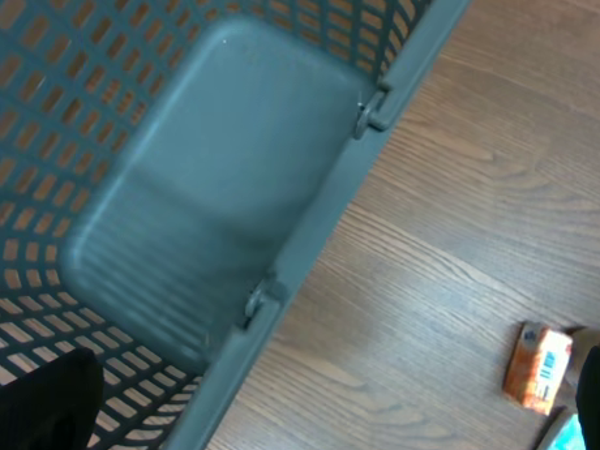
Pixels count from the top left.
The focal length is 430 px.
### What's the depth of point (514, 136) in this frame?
Roughly 45.3 centimeters.

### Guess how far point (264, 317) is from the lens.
It's 18.3 centimeters away.

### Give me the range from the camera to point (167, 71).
Looks like 46.5 centimeters.

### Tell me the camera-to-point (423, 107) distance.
I'd estimate 47.2 centimeters.

